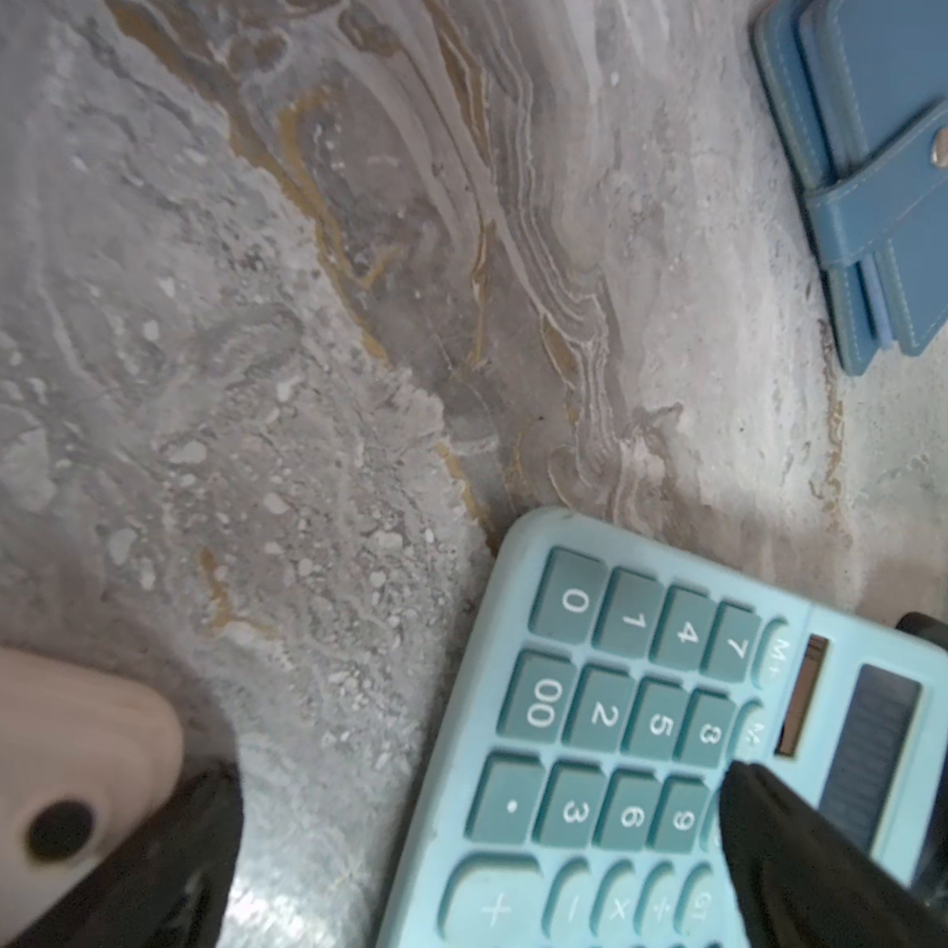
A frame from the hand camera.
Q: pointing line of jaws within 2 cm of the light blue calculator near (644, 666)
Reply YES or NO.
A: NO
